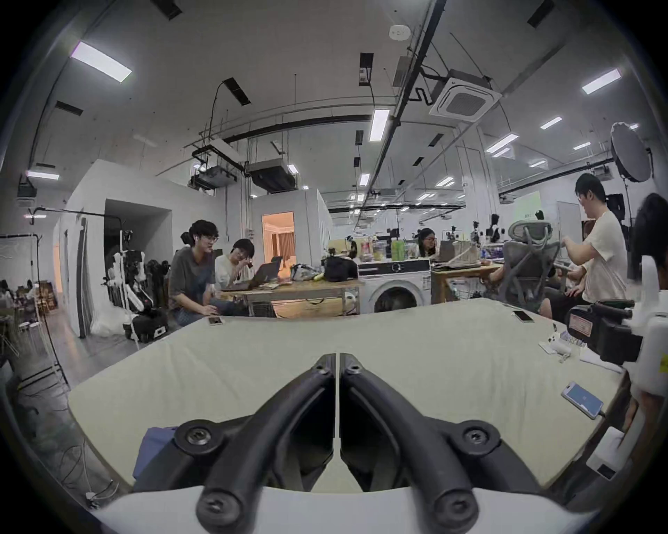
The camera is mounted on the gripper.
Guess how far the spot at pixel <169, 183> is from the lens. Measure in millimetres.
3479 millimetres
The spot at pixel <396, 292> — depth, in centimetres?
151.3 centimetres
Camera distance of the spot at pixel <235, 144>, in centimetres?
494.5 centimetres
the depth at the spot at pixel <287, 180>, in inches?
216.9 inches
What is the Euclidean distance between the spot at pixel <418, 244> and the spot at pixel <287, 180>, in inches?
185.3 inches
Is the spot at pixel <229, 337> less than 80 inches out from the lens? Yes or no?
Yes
